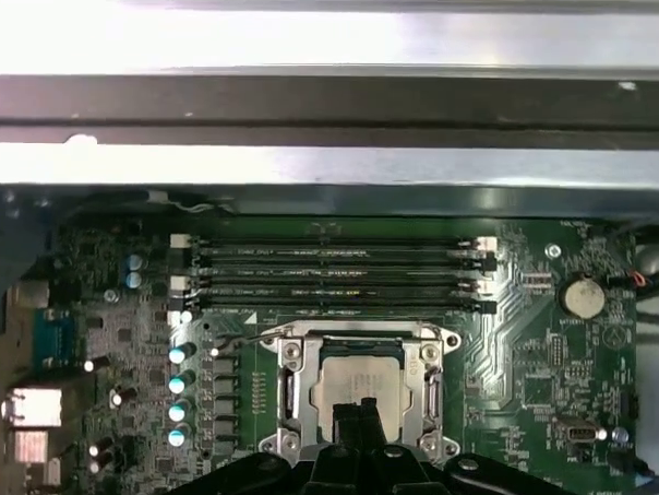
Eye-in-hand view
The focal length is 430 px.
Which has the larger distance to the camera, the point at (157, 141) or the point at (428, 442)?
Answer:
the point at (428, 442)
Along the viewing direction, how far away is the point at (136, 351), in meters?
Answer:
0.222 metres
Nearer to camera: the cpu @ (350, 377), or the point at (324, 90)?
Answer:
the point at (324, 90)
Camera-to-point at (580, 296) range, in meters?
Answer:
0.216 metres
